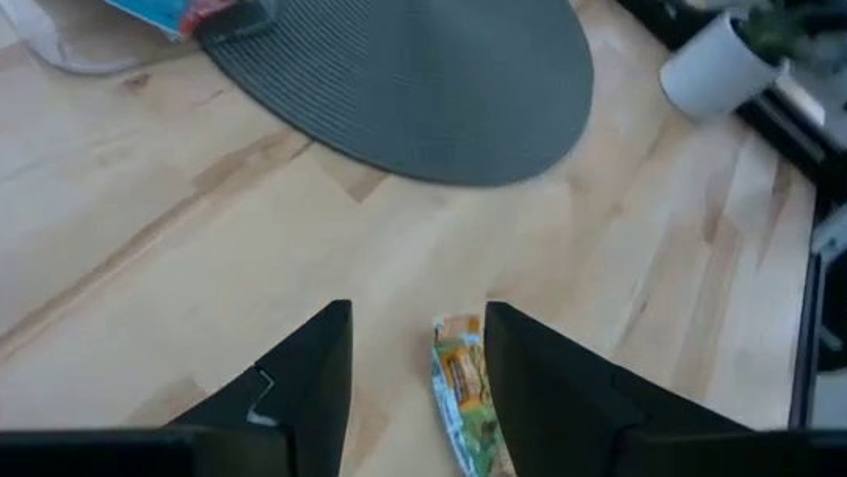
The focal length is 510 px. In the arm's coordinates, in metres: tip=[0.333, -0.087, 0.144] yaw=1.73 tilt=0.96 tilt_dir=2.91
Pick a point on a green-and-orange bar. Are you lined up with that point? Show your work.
Green-and-orange bar: at (468, 408)
Where the gripper would land if it went straight down: (246, 418)
Gap right in the image ≈ 0.103 m
Gap up in the image ≈ 0.009 m
Image right, in the arm's axes = (cos(yaw), sin(yaw)) = (cos(1.73), sin(1.73)) = (-0.159, 0.987)
Image up, in the arm's axes = (-sin(yaw), cos(yaw)) = (-0.987, -0.159)
Move = gap right × image right + gap up × image up = 0.103 × (-0.159, 0.987) + 0.009 × (-0.987, -0.159) = (-0.025, 0.100) m
New position = tip + move = (0.333, -0.087) + (-0.025, 0.100) = (0.308, 0.013) m
Distance to move = √((-0.025)² + 0.100²) = 0.103 m
Lined up (within 0.02 m)? 0.103 ≥ 0.02, so no
